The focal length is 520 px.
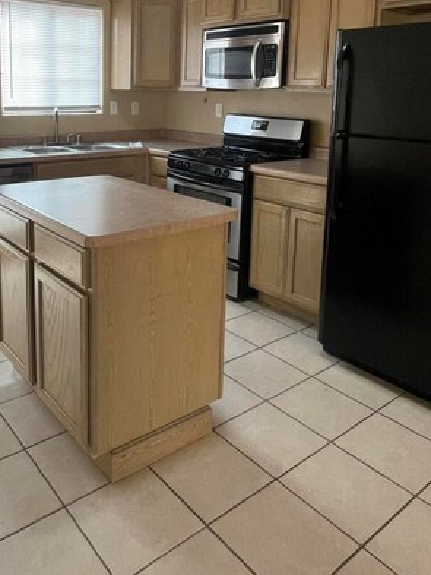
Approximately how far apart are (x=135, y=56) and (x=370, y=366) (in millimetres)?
2891

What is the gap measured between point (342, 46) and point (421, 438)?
1769 millimetres

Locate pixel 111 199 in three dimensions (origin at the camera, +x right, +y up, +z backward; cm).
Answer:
(-44, 38, -210)

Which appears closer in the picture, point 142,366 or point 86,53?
point 142,366

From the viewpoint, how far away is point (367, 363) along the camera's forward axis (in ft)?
9.39

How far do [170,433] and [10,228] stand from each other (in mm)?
1059

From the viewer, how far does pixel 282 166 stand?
10.6 feet

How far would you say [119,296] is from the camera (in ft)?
5.98

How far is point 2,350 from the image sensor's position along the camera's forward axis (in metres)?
2.54

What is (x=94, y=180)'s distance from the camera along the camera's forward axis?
246 cm

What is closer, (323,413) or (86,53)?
(323,413)

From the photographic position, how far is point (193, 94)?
14.4 feet

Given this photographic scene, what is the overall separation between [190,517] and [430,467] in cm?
97

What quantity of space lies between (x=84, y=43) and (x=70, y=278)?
3041mm

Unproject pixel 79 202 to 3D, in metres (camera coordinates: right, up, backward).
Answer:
(-0.55, 0.35, -2.03)

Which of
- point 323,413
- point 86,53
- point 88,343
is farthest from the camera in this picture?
point 86,53

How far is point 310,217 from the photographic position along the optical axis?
305 cm

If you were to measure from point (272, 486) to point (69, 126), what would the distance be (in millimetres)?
3178

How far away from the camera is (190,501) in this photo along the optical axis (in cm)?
203

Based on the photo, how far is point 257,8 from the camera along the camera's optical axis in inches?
127

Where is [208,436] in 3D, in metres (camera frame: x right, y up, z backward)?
(-0.05, -0.57, -2.35)

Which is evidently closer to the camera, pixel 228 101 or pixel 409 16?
pixel 409 16

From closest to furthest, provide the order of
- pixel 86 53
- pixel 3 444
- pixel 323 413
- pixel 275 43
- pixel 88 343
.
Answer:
pixel 88 343
pixel 3 444
pixel 323 413
pixel 275 43
pixel 86 53
